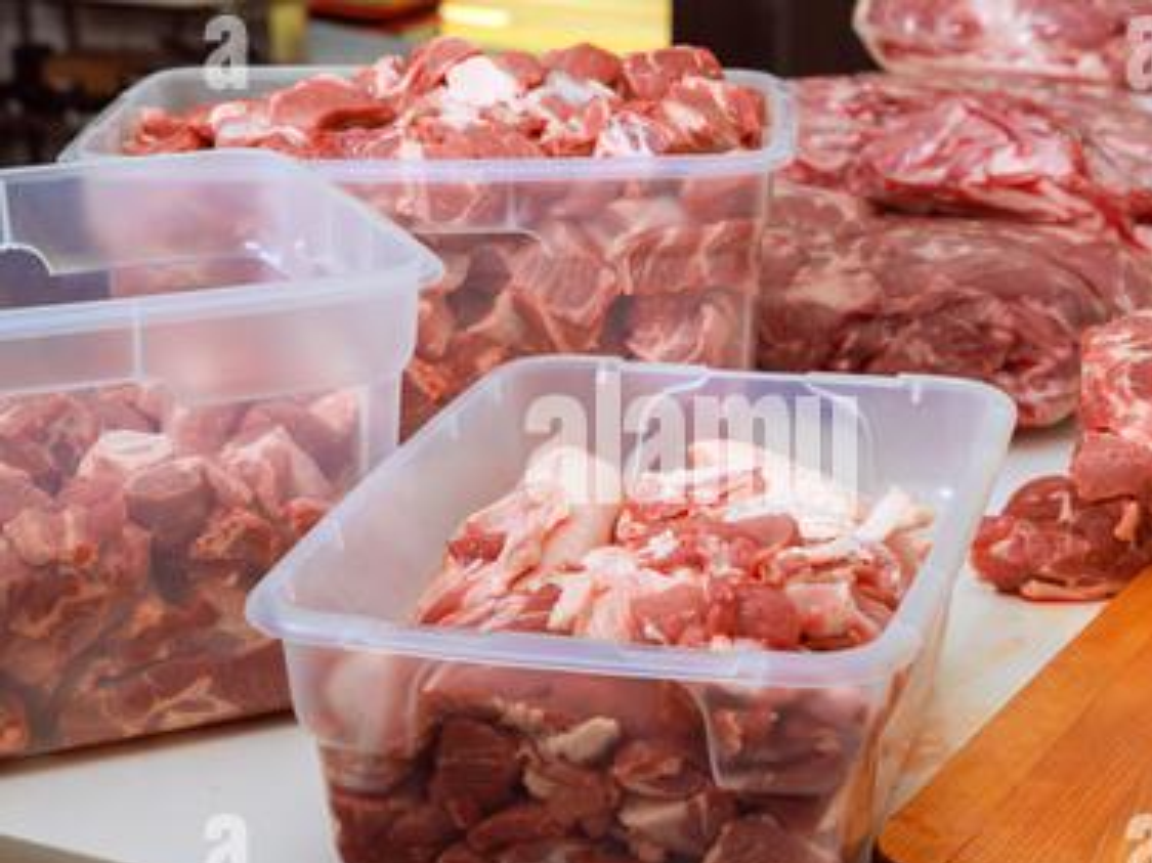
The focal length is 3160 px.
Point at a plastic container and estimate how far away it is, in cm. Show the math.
Location: (652, 701)
Edges: (321, 744), (960, 566)
Size in pixels = sqrt((960 - 321)**2 + (744 - 566)**2) = 663 px
True size ~ 30.7 cm
Distance = focal length * true size / size in pixels = 3160 * 30.7 / 663 = 146.3 cm
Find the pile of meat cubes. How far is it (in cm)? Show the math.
Location: (551, 222)
Edges: (145, 112), (754, 253)
Size in pixels = sqrt((754 - 145)**2 + (253 - 112)**2) = 625 px
True size ~ 37.8 cm
Distance = focal length * true size / size in pixels = 3160 * 37.8 / 625 = 191.1 cm
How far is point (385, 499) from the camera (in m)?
1.610
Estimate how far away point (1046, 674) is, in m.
1.743
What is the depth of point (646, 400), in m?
1.776
